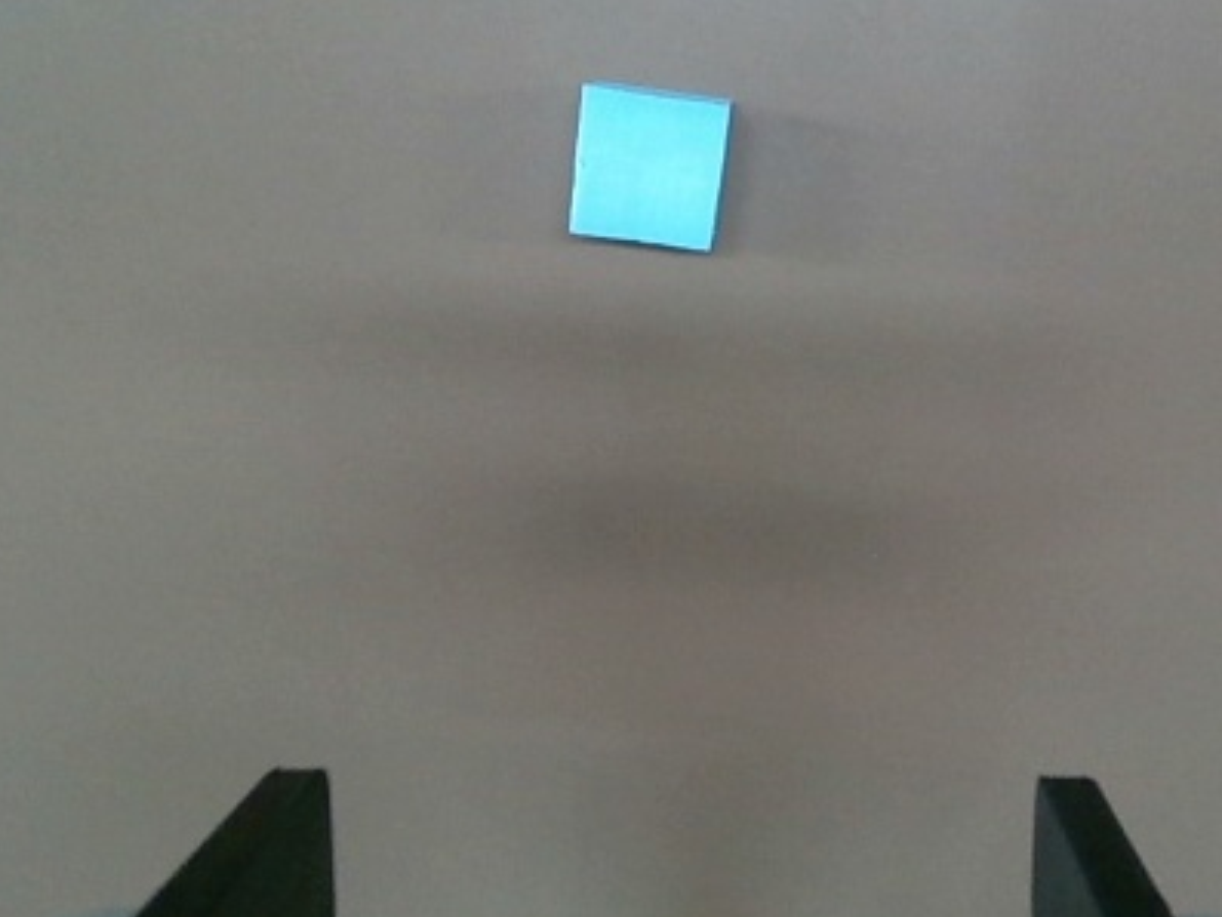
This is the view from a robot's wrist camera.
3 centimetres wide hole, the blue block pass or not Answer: Nope
